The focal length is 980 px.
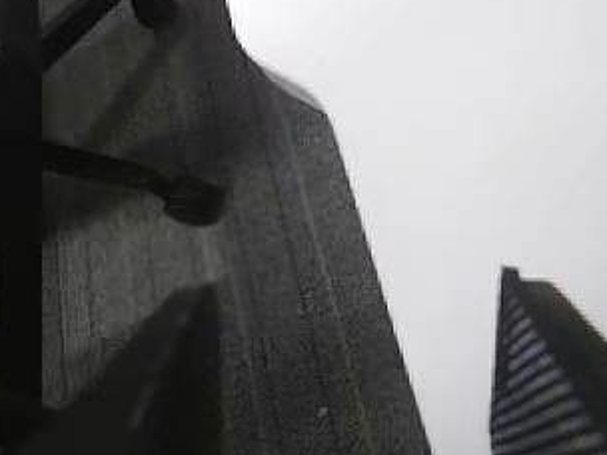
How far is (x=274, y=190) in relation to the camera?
132.1 cm

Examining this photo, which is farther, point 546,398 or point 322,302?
point 322,302

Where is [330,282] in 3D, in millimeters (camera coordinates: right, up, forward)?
(33, -67, 1211)

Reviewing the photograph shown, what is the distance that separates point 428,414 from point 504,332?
14.9cm

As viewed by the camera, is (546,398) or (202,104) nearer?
(546,398)

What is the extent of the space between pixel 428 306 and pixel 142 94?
1.326 m

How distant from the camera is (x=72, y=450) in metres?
0.084

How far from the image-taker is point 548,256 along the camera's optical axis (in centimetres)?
25.9

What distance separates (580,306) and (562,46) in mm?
83

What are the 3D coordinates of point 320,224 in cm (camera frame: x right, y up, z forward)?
(2.2, 0.4, 125.6)

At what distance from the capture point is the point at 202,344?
107mm

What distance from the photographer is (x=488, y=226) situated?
0.272 metres

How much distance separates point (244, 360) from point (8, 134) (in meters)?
0.867

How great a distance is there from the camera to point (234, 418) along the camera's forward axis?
1.194 m

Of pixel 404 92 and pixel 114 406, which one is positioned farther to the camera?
pixel 404 92

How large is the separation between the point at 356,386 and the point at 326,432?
0.196 feet

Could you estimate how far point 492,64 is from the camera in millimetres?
296

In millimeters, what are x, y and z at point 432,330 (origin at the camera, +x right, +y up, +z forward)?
(35, -28, 265)

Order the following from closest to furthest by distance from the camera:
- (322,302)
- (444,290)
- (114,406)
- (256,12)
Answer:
(114,406) → (444,290) → (256,12) → (322,302)

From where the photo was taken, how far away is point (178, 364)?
0.098m

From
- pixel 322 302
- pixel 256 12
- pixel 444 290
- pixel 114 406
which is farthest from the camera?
pixel 322 302

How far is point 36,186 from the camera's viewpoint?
0.398 m

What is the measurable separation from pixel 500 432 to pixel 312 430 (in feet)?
3.409
